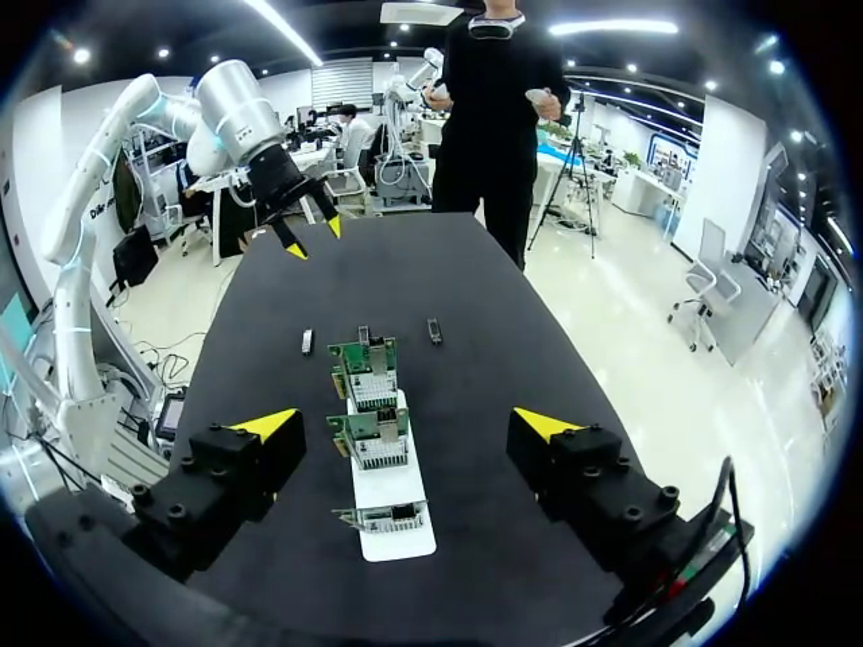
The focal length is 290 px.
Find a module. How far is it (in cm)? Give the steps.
Location: (364, 376)
Edges: (333, 379), (395, 370)
Span in pixels = sqrt((395 - 333)**2 + (379 - 370)**2) = 63 px
Physical span ~ 6.7 cm
Distance = focal length * physical span / span in pixels = 290 * 6.7 / 63 = 30.8 cm
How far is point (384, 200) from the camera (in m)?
2.555
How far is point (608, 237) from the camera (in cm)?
258.3
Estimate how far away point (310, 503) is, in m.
0.265
